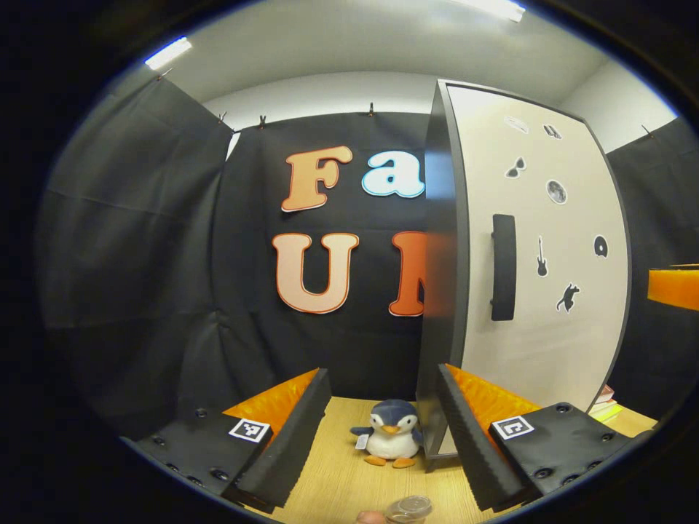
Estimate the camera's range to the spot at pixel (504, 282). Looks like 24.3 centimeters.
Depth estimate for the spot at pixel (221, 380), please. Looks like 72.6 centimeters.
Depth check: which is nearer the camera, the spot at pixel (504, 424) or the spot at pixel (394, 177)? It's the spot at pixel (504, 424).
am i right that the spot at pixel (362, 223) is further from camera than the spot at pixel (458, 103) yep
